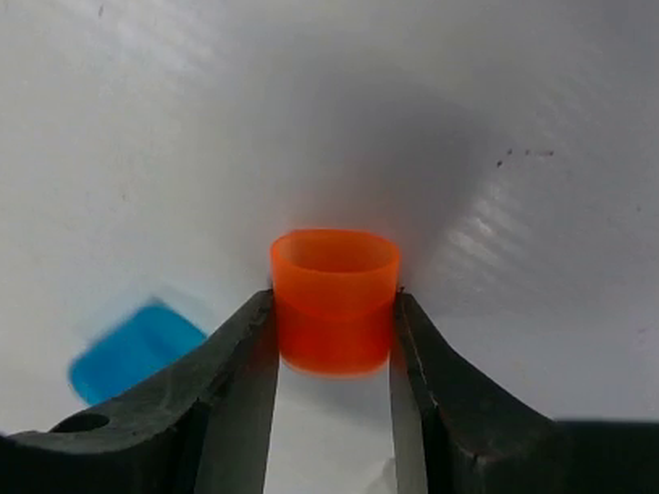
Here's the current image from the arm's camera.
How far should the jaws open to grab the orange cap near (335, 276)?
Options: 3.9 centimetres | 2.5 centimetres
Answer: 2.5 centimetres
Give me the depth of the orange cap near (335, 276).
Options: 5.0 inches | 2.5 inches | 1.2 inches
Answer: 5.0 inches
